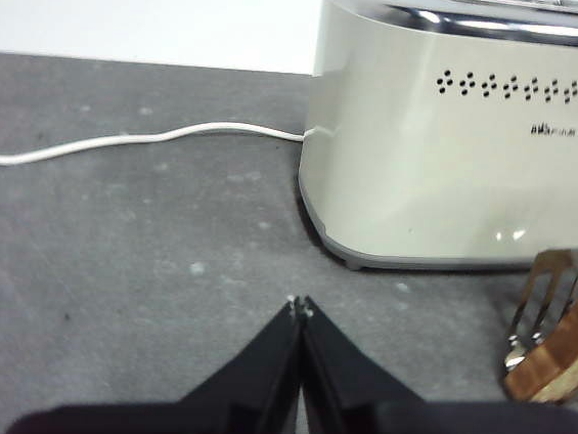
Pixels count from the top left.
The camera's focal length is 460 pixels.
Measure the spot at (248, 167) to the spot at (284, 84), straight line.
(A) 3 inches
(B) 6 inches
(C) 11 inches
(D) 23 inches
C

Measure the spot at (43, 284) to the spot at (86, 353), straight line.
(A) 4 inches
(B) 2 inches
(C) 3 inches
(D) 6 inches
C

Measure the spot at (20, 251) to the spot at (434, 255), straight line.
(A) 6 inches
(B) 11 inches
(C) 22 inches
B

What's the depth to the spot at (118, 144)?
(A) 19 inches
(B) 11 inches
A

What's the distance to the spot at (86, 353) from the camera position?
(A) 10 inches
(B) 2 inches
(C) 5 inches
A

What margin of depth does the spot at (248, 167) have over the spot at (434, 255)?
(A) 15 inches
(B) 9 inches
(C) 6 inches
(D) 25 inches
C

